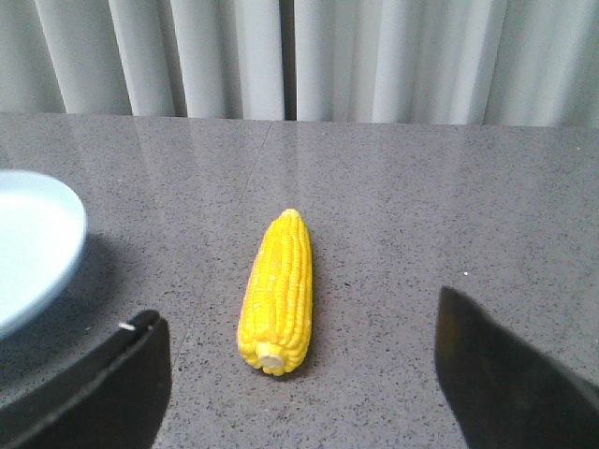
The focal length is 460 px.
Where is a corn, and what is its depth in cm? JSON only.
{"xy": [275, 322], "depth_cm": 30.6}
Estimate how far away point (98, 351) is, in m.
0.091
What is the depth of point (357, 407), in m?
0.303
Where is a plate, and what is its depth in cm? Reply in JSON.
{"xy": [42, 212], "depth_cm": 43.6}
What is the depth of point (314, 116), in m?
0.717
